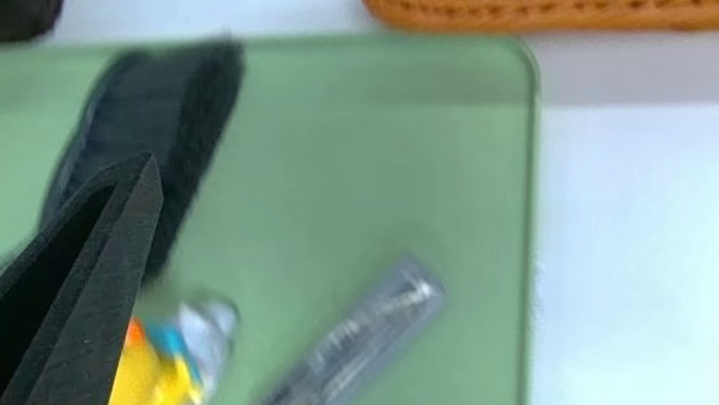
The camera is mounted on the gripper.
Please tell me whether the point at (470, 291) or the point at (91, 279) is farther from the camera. That's the point at (470, 291).
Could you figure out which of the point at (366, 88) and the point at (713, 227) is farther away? The point at (366, 88).
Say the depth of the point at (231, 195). About 46.6 centimeters from the camera.
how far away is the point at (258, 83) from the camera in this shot The depth is 48.0 centimeters.
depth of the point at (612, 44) Somewhere near 43.0 centimeters.
